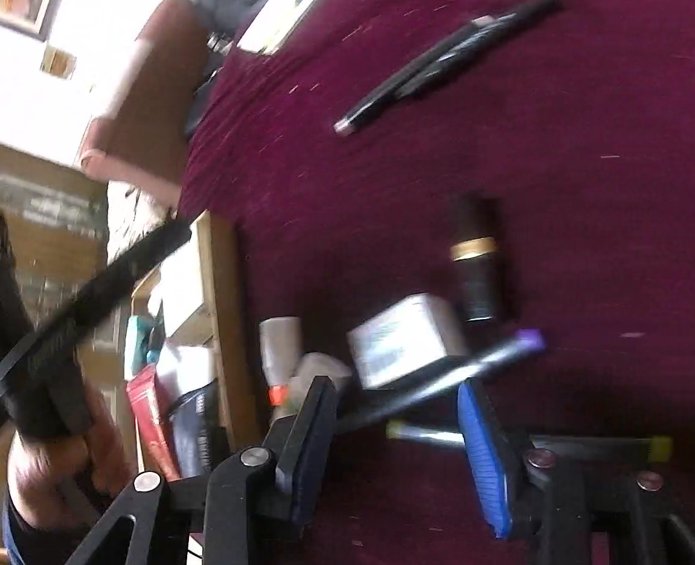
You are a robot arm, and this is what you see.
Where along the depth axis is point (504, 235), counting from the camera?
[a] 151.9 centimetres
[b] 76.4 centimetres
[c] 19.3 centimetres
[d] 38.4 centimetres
[c]
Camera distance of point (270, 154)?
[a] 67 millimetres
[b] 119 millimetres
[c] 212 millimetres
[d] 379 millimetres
[d]
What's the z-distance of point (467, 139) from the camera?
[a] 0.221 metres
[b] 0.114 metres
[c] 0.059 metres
[a]
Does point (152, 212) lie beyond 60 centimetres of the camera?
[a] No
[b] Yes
[b]
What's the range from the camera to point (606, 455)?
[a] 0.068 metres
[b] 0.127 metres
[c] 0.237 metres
[b]
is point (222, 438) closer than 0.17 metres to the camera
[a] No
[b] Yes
[a]
